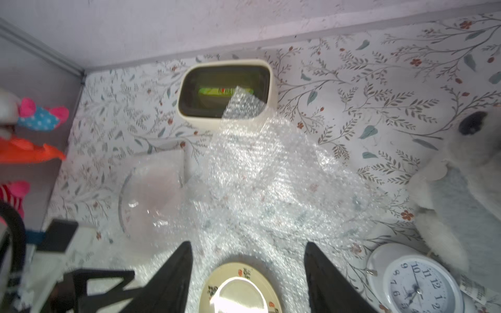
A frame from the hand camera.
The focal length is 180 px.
Operator: Relative to the gripper in the camera image, which side does the alarm clock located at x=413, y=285 occupy, right or left?
Robot: Right
Operator: Which side of the alarm clock do I put my fingers on to slide it closer to the gripper, right or left, in the camera view?
Robot: Right
